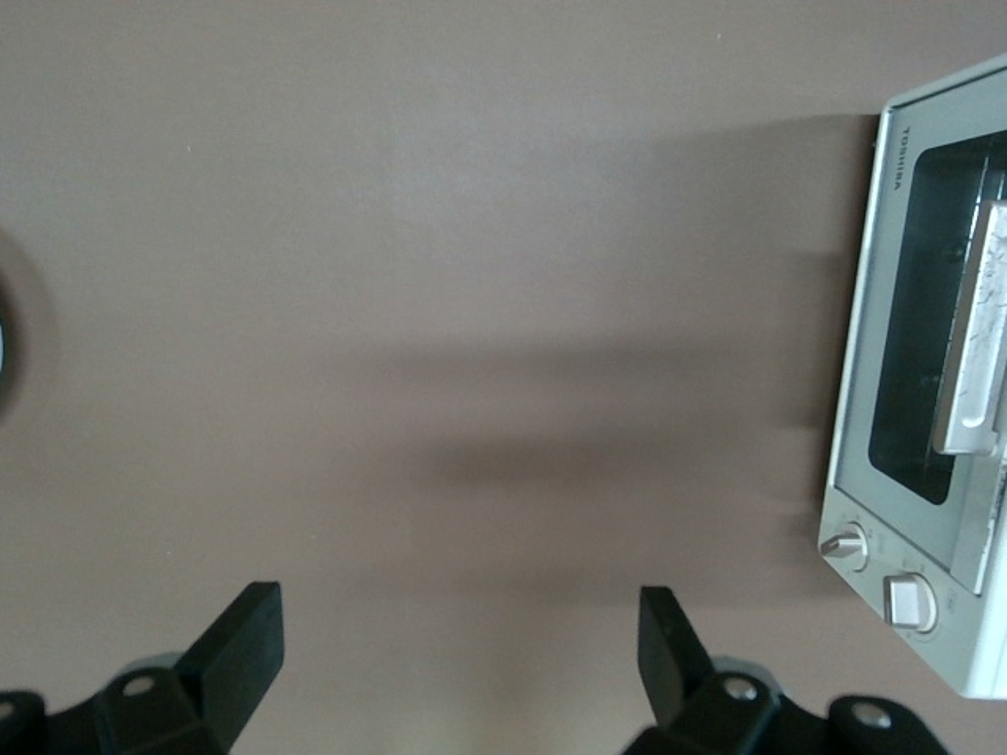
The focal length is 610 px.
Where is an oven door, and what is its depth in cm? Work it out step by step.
Position in the image: (922, 313)
Edge pixels: (916, 547), (924, 98)
Size in pixels = sqrt((924 - 916)^2 + (547 - 98)^2) = 449 px
Real size: about 30.0 cm
Depth = focal length * real size / size in pixels = 610 * 30.0 / 449 = 40.8 cm
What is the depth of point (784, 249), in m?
0.492
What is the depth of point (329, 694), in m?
0.577
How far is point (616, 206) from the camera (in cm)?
48.5
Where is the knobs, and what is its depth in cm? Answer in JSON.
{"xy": [845, 546], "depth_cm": 45.3}
